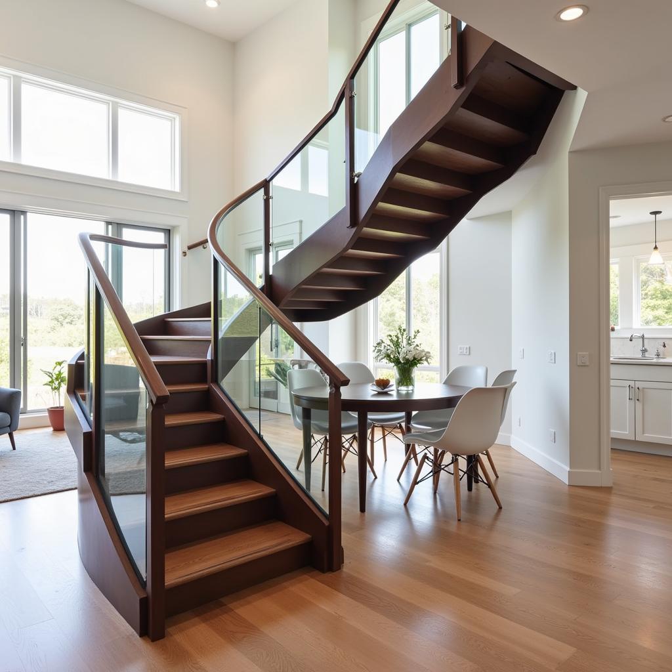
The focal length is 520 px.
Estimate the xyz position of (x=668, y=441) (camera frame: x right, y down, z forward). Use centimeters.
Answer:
(325, 103, 509)

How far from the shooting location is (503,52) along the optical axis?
3043 millimetres

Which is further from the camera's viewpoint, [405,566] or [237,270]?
[237,270]

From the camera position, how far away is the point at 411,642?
208 centimetres

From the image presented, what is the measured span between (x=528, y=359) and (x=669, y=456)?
167 centimetres

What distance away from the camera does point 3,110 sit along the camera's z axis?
659 centimetres

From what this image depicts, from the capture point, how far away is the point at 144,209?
7.66 metres

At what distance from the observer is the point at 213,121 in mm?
8609

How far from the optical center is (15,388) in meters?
6.81

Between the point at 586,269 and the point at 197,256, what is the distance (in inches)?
225

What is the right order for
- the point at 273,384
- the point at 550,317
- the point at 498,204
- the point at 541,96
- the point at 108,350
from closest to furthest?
the point at 108,350 → the point at 273,384 → the point at 541,96 → the point at 550,317 → the point at 498,204

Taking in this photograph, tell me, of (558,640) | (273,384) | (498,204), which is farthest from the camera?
(498,204)

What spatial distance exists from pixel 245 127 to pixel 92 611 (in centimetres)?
782

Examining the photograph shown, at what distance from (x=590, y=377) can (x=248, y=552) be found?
9.94 feet

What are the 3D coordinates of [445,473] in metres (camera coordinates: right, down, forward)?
(0.96, 1.21, 4.59)

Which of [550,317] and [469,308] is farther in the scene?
[469,308]

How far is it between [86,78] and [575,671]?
828cm

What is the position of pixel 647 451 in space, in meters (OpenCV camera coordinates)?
(3.18, 1.18, 5.33)

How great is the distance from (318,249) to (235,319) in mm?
1542

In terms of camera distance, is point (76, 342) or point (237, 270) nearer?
point (237, 270)

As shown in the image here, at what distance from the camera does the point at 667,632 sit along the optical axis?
2.13 metres

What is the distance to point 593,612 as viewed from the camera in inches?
90.1

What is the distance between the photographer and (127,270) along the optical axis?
4.95 meters
